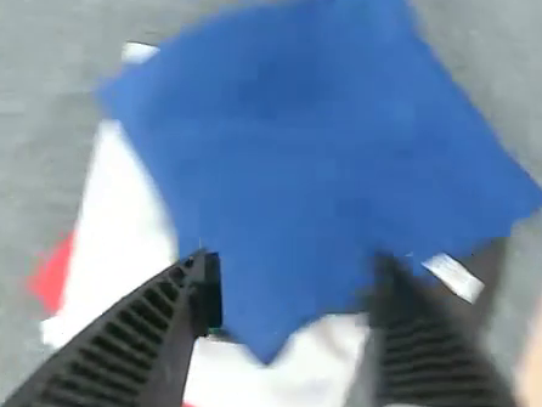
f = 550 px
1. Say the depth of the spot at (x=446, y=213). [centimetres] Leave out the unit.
28.4
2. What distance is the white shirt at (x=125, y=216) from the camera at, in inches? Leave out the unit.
11.8
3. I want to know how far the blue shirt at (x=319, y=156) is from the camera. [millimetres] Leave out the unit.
296
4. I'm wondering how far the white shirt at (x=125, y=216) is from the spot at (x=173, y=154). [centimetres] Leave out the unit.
4.2
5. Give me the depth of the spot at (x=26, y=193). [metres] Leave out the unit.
0.328
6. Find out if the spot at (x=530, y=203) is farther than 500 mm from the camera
Nope
